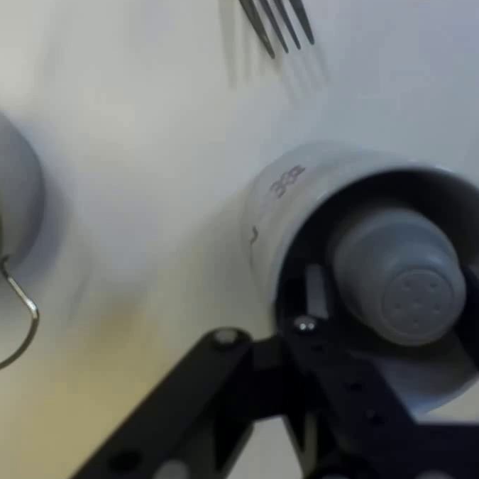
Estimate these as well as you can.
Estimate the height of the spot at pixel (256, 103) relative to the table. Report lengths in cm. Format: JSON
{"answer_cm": 0.0}
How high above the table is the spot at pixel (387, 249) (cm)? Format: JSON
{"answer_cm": 9.4}
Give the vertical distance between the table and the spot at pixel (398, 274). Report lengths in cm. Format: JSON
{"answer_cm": 10.1}
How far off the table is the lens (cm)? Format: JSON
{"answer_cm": 23.3}
